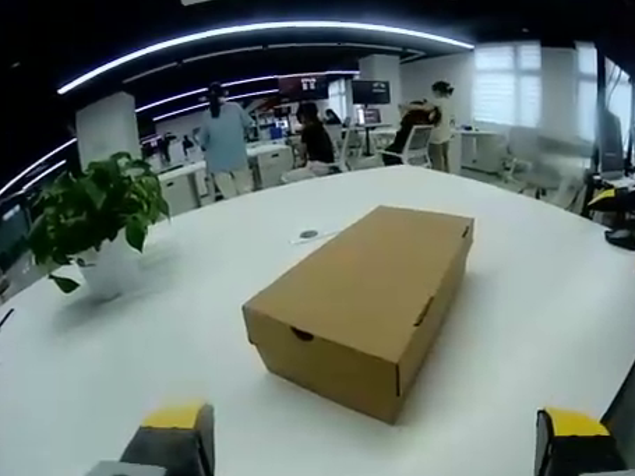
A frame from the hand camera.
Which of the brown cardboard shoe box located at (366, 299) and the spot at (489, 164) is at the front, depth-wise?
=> the brown cardboard shoe box located at (366, 299)
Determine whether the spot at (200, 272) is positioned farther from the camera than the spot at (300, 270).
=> yes
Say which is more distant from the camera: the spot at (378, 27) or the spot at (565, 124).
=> the spot at (378, 27)
